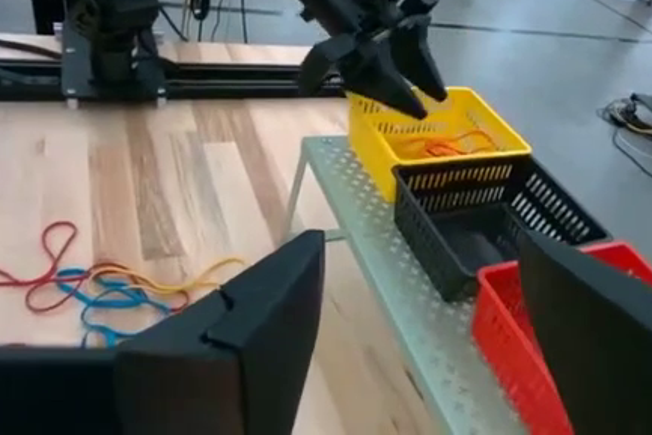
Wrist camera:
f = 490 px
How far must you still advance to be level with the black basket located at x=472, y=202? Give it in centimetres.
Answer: 31.8
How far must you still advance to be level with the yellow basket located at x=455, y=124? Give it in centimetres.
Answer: 42.1
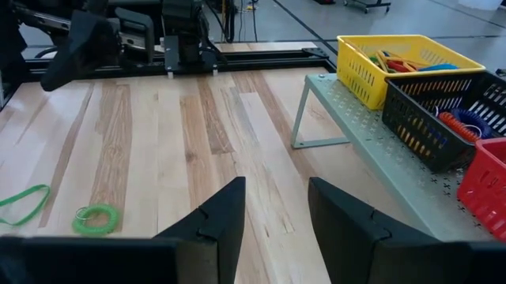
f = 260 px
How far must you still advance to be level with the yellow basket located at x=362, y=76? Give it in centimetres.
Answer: 23.5
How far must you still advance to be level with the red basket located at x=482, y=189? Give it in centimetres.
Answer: 8.3
